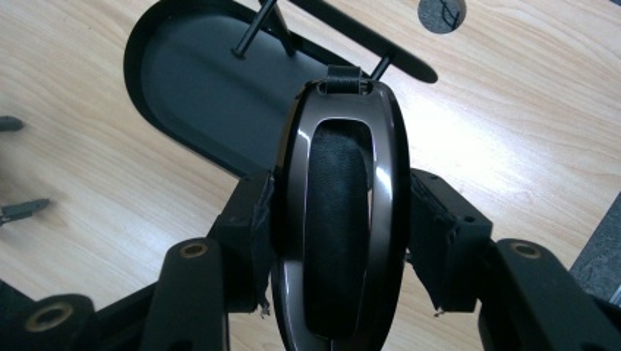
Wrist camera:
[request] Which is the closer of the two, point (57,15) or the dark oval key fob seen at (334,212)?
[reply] the dark oval key fob seen at (334,212)
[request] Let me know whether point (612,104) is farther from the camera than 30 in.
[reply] no
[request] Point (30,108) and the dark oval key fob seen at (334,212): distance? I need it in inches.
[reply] approx. 17.5 in
